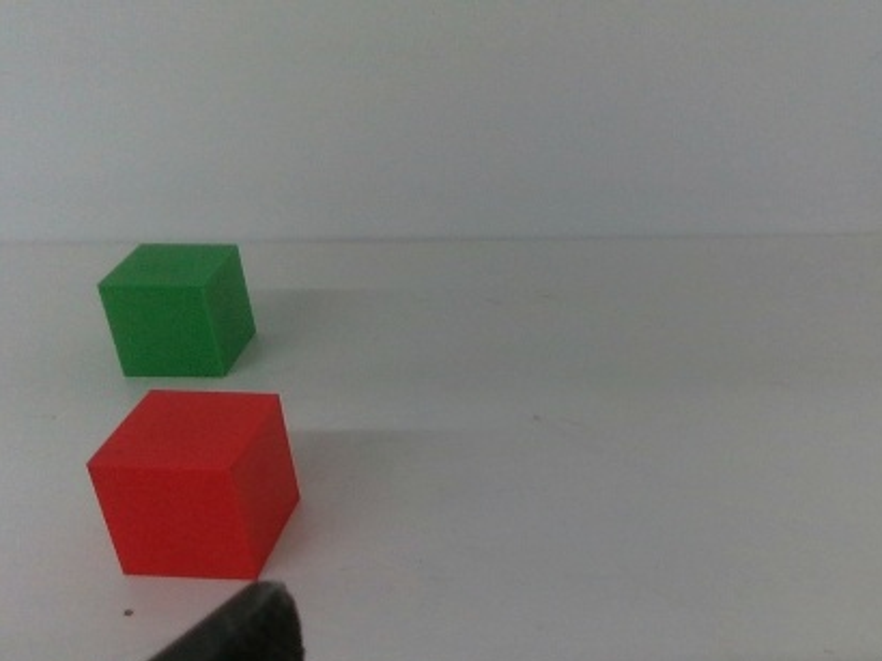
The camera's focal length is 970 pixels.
Prompt: In top-left-origin pixel coordinates, is the y of the red cube at pixel [192, 466] minus the y of the green cube at pixel [177, 308] negative or positive?
[a] positive
[b] negative
Response: [a] positive

Prompt: In normalised coordinates running from -1 at the right edge to +1 at the left edge, is the red cube at pixel [192, 466]'s horizontal coordinate negative or positive?
[a] negative
[b] positive
Response: [b] positive

